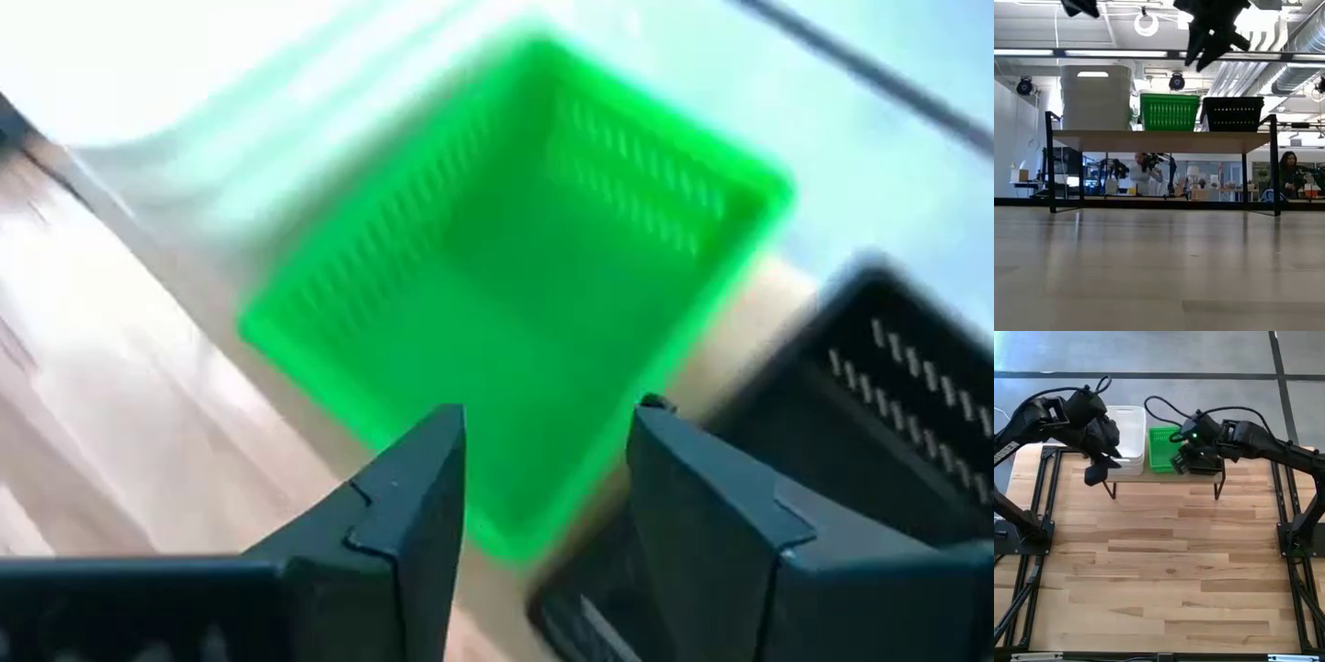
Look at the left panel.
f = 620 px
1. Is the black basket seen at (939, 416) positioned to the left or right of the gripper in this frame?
Right.
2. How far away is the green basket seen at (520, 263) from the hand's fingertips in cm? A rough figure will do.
16 cm.
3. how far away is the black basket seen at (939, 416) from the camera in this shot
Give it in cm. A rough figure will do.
21 cm.
